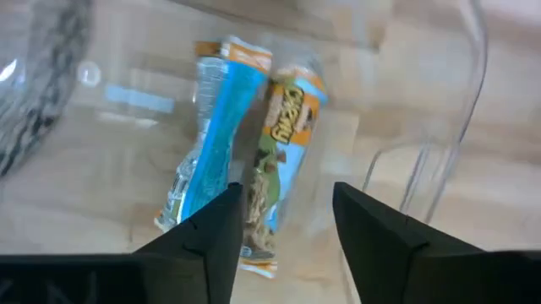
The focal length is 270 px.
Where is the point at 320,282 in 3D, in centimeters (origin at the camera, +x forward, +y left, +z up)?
(22.1, -4.1, -10.5)

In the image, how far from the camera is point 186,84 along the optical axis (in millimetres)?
174

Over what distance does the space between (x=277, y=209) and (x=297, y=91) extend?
0.07m

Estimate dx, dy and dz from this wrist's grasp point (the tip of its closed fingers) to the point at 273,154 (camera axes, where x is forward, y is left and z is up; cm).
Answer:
(5.3, 0.9, 1.7)

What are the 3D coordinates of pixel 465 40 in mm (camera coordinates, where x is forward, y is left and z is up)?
(185, -133, 77)

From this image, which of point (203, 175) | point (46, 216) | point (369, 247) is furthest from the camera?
point (46, 216)

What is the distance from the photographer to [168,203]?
0.536ft

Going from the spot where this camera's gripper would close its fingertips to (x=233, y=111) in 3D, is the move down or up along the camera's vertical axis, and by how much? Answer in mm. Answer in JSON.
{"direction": "up", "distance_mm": 41}

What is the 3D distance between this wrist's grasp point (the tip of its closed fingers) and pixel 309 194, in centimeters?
9.5

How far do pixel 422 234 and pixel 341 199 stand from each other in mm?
33

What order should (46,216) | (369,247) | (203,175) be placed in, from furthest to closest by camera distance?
(46,216) > (203,175) > (369,247)

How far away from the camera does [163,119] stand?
0.18m

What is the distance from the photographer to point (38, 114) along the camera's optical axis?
6.59 inches

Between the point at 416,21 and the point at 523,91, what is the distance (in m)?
0.10

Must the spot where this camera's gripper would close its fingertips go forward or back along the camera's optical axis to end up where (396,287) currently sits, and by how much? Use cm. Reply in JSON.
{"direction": "back", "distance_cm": 4.4}

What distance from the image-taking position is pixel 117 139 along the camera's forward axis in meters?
0.18

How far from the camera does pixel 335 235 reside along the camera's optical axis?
8.34 inches

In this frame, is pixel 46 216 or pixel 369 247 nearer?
pixel 369 247

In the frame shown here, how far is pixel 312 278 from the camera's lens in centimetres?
21.9

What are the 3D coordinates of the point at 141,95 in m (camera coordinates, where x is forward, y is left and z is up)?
(0.173, 0.082, 0.037)

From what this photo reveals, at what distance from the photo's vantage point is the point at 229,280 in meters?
0.08

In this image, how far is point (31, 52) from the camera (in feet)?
0.52

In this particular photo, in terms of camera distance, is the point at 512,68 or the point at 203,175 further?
the point at 512,68

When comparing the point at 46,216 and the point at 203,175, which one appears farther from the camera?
the point at 46,216

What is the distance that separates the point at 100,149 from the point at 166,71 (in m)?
0.07

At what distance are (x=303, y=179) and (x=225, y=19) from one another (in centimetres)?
11.8

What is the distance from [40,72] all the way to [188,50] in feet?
0.29
